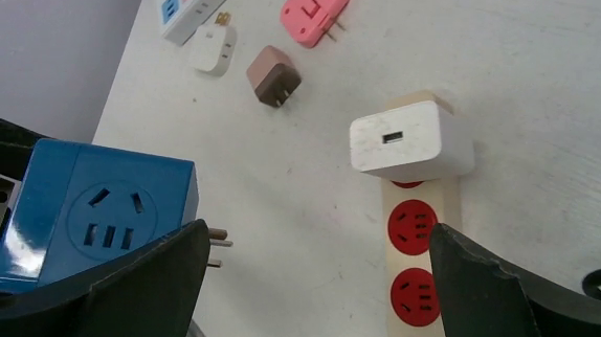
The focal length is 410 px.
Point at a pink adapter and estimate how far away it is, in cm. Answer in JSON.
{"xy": [312, 5], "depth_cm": 37.7}
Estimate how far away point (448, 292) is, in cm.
12.8
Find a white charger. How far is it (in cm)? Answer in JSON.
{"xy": [410, 140], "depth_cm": 21.4}
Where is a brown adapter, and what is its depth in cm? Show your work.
Location: (274, 75)
Endpoints: (255, 59), (289, 94)
Size in pixels = sqrt((289 - 255)^2 + (94 - 59)^2) = 49 px
Physical size ≈ 4.9 cm
Distance = focal length * physical size / size in pixels = 410 * 4.9 / 49 = 41.0 cm
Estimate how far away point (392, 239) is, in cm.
27.8
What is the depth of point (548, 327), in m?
0.069
